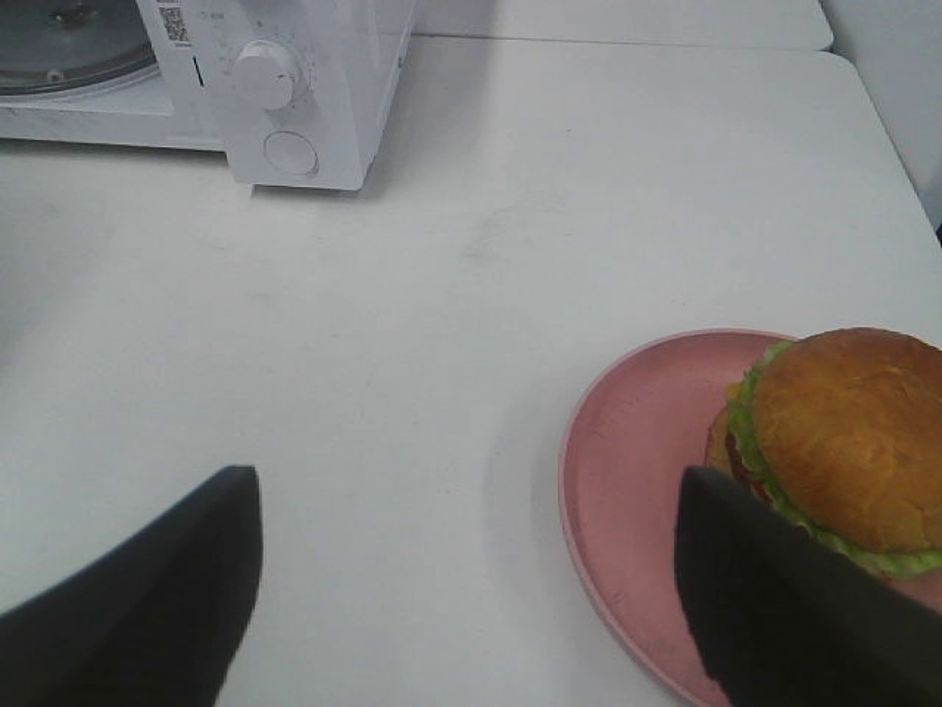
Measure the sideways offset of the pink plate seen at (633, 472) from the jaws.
Right 8.9 centimeters.
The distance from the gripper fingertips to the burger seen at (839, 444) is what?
27.5 centimeters.
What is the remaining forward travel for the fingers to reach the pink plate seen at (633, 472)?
22.7 centimeters.
